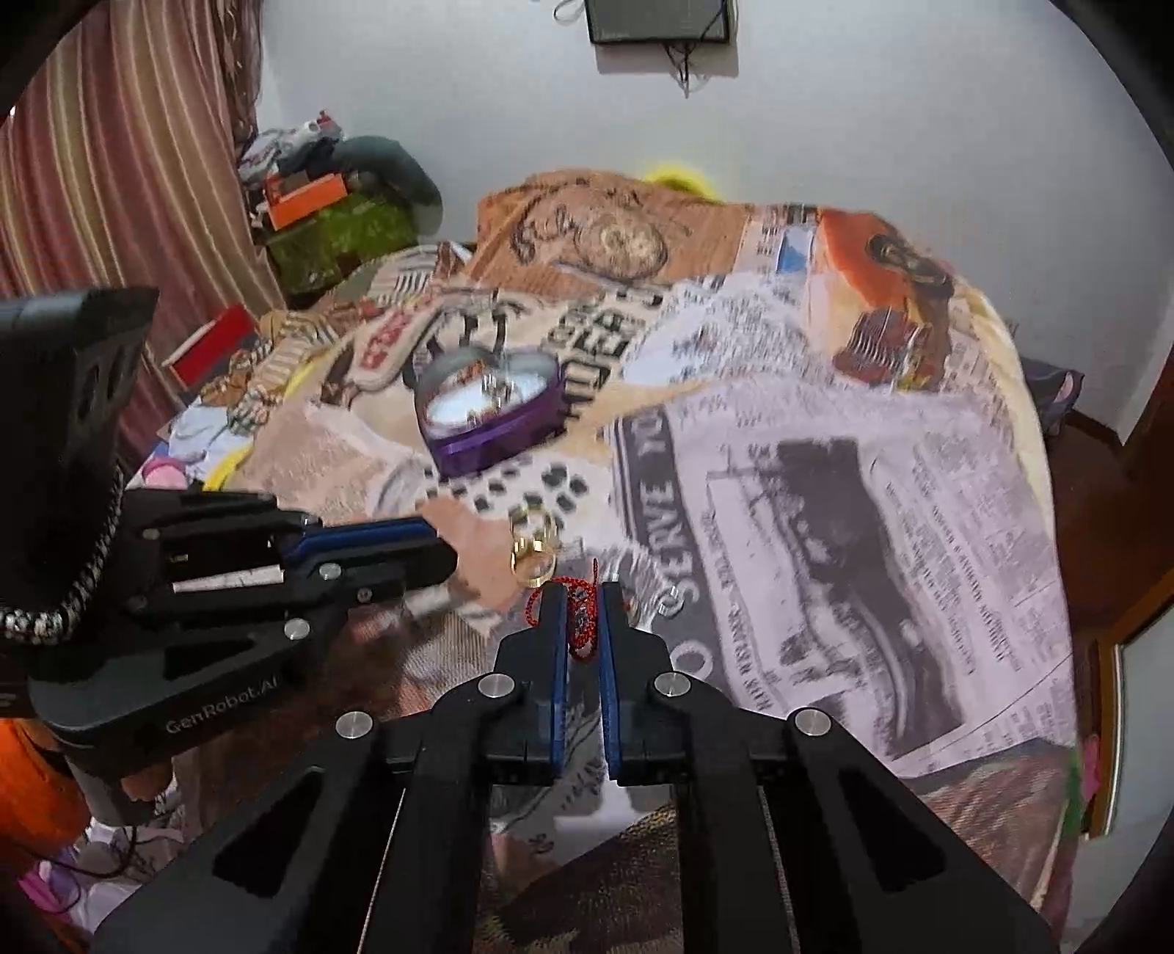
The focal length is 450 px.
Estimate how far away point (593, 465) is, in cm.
21.4
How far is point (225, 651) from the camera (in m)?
0.081
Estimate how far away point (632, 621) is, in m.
0.159
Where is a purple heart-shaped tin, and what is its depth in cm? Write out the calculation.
Pixel: (491, 421)
Edge pixels: (420, 427), (564, 376)
Size in the image = √((564 − 420)² + (427 − 376)²) = 153 px
Physical size ≈ 9.5 cm
Distance = focal length × physical size ÷ size in the image = 450 × 9.5 ÷ 153 = 27.9 cm
